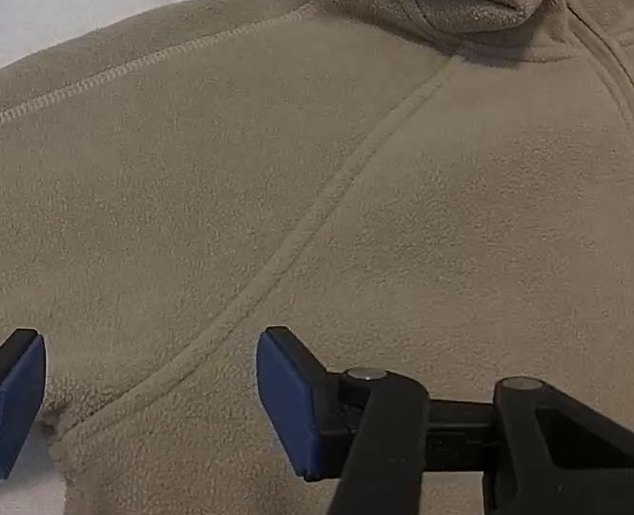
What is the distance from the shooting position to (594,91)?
1.095 feet

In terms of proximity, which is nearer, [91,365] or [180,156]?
[91,365]

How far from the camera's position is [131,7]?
1.273 ft

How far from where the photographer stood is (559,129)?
0.320 meters

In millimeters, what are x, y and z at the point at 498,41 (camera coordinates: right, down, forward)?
(97, -107, 349)

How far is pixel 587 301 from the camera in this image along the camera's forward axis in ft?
0.910

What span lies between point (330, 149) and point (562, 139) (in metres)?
0.111

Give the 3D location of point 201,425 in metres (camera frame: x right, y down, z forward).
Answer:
(-0.039, 0.060, 0.243)

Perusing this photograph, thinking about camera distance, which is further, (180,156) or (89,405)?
(180,156)

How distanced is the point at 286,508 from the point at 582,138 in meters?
0.211

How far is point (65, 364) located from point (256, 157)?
0.122 metres

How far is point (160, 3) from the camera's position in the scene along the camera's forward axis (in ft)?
1.282

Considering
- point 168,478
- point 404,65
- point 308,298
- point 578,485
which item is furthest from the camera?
point 404,65

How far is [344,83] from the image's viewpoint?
1.090ft

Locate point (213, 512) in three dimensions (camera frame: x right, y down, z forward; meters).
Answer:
(-0.032, 0.087, 0.230)

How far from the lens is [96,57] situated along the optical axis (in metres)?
0.334

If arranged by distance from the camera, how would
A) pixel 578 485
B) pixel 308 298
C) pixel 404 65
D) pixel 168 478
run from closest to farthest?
pixel 578 485, pixel 168 478, pixel 308 298, pixel 404 65

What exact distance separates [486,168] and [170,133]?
143mm

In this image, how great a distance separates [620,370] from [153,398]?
0.589ft

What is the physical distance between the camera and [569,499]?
0.073 metres

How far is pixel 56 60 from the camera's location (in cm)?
33.3

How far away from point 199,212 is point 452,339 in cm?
11.5

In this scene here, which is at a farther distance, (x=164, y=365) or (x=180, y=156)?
(x=180, y=156)
